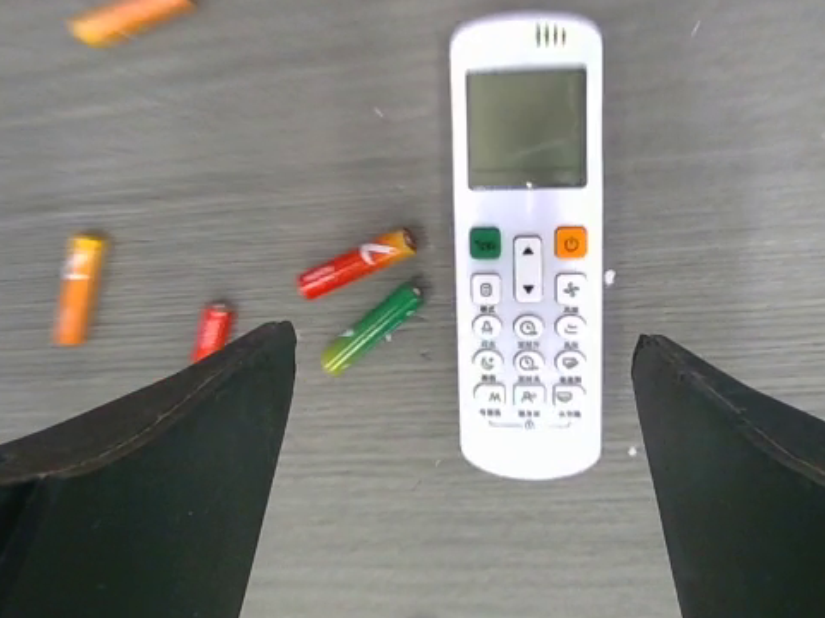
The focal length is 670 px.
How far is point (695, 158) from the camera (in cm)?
21.6
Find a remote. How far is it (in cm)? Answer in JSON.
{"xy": [527, 69], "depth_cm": 20.1}
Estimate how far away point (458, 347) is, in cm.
21.6
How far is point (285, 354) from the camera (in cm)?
15.2
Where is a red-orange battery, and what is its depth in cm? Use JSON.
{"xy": [390, 249], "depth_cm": 22.4}
